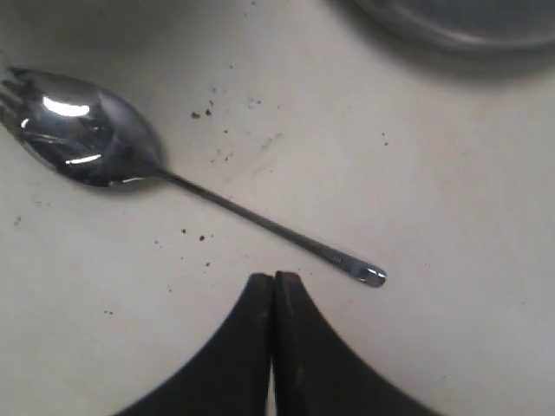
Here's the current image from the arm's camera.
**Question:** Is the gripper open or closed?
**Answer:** The gripper looks closed, with its two dark fingers together.

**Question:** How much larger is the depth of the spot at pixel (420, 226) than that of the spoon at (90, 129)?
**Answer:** 0.062 m

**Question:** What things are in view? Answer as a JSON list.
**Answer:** ["spork", "round grey dish-like object", "dark gripper fingers", "pale surface", "small dark specks"]

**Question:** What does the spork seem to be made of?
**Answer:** Shiny metal

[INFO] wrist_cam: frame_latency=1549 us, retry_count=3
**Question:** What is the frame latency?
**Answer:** 1549 us

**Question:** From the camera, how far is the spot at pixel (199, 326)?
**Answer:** 0.213 m

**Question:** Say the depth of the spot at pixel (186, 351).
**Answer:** 0.215 m

